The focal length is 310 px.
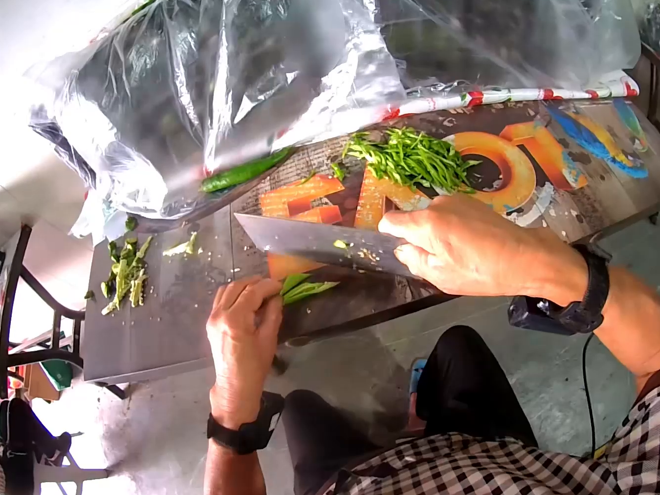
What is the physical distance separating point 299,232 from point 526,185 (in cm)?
29.2

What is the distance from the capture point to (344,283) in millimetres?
317

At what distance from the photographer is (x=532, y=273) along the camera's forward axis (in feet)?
0.530

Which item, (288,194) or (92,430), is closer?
(288,194)

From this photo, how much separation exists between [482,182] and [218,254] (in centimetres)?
35.0

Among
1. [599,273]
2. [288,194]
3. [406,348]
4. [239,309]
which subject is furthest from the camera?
[406,348]

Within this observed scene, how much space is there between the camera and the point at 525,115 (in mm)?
383

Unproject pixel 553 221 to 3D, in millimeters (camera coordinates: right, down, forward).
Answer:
(270, -37, 295)

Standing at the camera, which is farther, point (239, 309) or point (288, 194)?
point (288, 194)

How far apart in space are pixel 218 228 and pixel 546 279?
0.386 m

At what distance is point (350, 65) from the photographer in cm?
29.4

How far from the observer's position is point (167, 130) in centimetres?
41.4

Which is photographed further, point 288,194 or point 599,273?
point 288,194

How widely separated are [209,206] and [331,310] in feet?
0.815

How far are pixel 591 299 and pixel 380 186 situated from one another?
27.6cm

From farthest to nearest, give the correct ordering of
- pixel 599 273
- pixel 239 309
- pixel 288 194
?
1. pixel 288 194
2. pixel 239 309
3. pixel 599 273

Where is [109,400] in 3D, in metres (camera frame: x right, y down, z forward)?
(-1.159, 0.767, 1.114)

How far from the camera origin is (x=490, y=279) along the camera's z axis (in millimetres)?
175

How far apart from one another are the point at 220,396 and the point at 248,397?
0.095ft

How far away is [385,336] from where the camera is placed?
97.9 centimetres

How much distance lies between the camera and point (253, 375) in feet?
0.844

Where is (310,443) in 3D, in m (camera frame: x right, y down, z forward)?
(-0.034, 0.336, 0.445)

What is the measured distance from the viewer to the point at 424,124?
406mm
